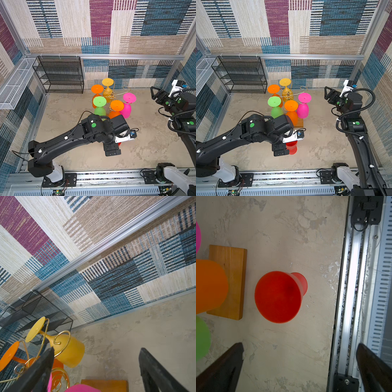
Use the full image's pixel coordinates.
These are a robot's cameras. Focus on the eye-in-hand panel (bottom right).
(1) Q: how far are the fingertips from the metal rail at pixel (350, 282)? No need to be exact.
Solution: 29 centimeters in a straight line.
